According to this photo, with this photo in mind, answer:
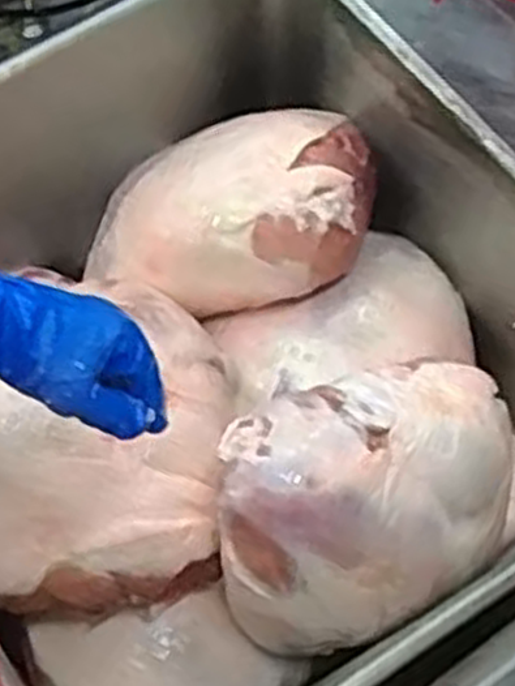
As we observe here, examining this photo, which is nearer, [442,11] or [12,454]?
[12,454]

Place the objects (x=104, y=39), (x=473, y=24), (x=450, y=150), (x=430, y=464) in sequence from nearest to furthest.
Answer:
(x=430, y=464) < (x=450, y=150) < (x=104, y=39) < (x=473, y=24)

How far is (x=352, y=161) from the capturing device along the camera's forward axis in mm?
1090

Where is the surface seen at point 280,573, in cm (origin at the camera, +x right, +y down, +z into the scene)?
(2.0, 20.3, 86.5)

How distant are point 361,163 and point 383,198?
108 millimetres

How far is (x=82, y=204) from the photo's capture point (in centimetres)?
122.1

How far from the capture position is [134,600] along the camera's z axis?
38.07 inches

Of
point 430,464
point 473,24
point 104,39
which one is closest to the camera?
point 430,464

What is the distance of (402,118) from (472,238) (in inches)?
5.87

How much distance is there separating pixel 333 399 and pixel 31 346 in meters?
0.36

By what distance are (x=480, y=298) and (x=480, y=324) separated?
0.113 ft

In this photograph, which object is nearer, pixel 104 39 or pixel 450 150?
pixel 450 150

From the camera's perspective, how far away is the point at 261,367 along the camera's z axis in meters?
1.06

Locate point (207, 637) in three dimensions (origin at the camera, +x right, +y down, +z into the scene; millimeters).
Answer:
(-53, 317, 1048)

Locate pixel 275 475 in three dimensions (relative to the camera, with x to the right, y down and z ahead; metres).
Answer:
(0.015, 0.113, 0.835)

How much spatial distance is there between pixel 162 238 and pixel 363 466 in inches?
14.62

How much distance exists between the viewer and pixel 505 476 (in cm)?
91.6

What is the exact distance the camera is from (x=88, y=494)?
92.6 cm

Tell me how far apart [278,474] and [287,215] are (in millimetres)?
308

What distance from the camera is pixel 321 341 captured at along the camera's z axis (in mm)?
1060

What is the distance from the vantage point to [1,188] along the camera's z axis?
47.46 inches

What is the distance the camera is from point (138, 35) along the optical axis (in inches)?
44.79

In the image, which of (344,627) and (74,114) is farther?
(74,114)
